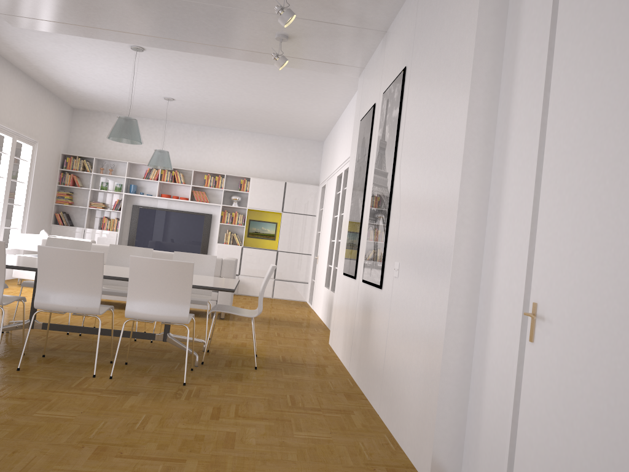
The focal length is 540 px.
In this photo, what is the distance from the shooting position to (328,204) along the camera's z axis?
384 inches

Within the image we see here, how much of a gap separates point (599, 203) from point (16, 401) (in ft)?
11.0

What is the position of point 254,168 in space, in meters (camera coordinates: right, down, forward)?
(-1.31, -1.23, 11.87)

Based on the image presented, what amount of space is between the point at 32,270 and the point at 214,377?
66.6 inches

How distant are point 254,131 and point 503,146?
946 cm

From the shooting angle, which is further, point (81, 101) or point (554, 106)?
point (81, 101)

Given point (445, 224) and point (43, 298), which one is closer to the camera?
point (445, 224)

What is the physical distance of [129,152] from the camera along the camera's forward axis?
11611 millimetres

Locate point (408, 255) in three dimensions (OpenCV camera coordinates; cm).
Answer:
(63, 20, 363)

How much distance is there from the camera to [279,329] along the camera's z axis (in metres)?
7.38

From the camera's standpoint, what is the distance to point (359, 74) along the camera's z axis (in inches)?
263

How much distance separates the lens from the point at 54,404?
11.0ft

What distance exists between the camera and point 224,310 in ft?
16.1

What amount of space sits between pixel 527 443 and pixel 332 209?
7199 mm

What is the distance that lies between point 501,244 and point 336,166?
683 cm

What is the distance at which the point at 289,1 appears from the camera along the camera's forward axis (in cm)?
492

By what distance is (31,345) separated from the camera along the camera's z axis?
4.79m

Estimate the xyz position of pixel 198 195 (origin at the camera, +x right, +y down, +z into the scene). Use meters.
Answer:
(-2.43, -0.60, 11.41)

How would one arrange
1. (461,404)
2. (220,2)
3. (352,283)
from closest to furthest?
(461,404), (220,2), (352,283)

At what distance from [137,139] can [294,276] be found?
5.30 metres

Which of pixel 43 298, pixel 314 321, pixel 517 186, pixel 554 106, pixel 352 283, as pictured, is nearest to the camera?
pixel 554 106

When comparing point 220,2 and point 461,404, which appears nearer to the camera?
point 461,404

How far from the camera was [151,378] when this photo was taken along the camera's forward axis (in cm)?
419
